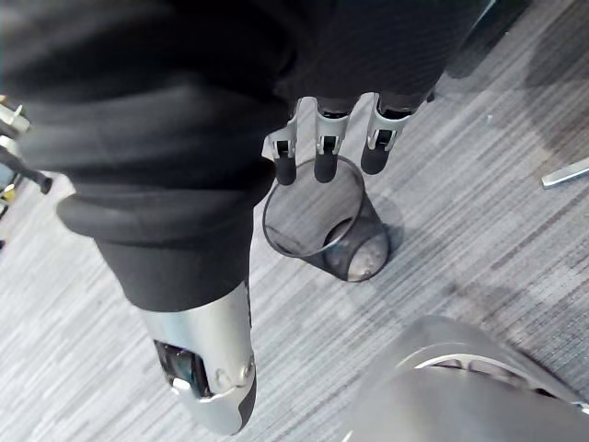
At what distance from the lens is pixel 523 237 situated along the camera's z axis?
1.764ft

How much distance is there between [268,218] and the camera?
0.62 meters

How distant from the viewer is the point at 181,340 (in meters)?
0.08

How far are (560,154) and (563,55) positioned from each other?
0.852ft

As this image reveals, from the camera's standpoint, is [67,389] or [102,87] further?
[67,389]

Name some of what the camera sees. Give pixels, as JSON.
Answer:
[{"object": "bin", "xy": [322, 226]}]

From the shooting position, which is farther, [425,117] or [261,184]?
[425,117]

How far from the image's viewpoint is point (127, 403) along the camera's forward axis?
94.1 centimetres

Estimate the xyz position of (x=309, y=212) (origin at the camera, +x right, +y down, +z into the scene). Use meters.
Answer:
(0.054, -0.045, 0.665)

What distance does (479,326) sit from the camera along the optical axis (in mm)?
520

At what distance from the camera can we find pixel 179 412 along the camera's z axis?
32.17 inches

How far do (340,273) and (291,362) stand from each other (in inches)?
10.33

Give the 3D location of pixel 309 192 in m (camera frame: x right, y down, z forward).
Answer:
(0.052, -0.088, 0.642)

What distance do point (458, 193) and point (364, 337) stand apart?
1.267 ft

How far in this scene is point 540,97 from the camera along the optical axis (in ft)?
2.00

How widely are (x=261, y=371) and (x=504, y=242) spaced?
0.63m

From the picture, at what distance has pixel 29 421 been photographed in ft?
4.11

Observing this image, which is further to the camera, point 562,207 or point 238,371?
point 562,207
